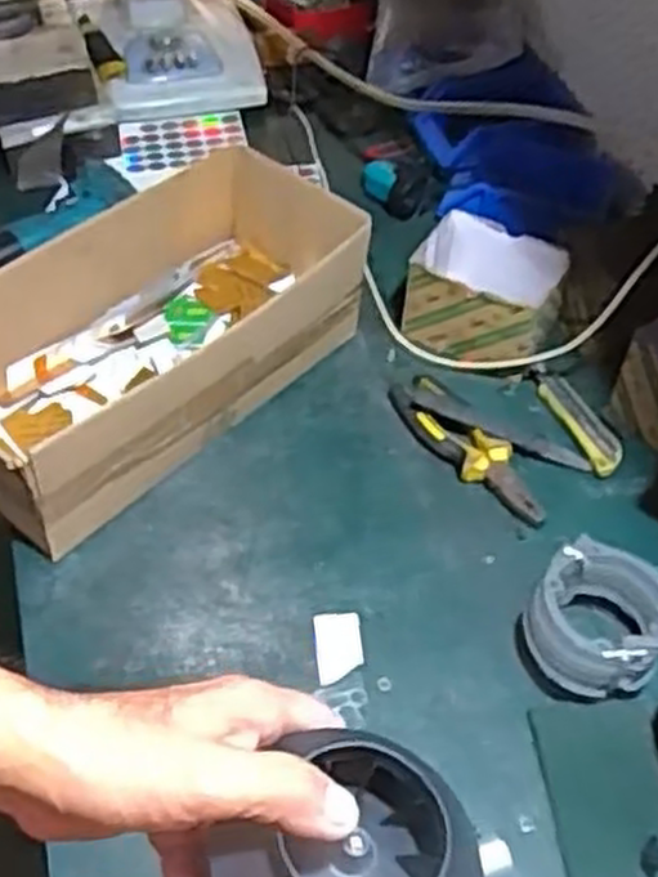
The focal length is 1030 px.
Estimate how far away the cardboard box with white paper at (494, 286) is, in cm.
107.4
